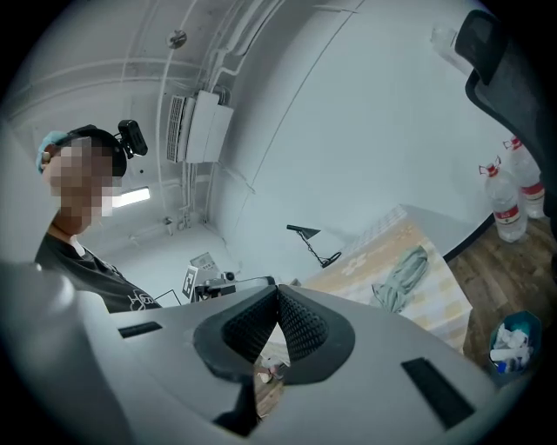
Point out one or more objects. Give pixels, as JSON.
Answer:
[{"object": "umbrella", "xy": [401, 276]}, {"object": "small bin", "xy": [514, 341]}]

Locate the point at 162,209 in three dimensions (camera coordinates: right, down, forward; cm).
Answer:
(-232.2, -23.7, 211.8)

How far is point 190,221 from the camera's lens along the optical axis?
2.760 meters

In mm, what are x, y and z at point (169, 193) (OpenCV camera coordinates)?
(-2016, -508, 1991)

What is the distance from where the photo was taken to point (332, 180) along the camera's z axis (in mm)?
1156

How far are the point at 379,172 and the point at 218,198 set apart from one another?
264.6 centimetres

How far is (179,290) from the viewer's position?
6.537 feet

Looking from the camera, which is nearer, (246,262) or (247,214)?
(247,214)

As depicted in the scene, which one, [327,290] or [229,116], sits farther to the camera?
[229,116]

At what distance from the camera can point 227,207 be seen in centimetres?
245.2

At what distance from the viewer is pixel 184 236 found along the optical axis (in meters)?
2.637

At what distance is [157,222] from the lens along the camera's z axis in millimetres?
2152

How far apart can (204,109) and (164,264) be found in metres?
2.786

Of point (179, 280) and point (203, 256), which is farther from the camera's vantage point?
point (203, 256)

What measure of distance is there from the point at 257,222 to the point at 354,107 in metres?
1.859

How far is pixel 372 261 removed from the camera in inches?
21.21

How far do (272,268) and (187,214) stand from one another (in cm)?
217.3

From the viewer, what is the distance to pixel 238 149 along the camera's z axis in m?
1.813
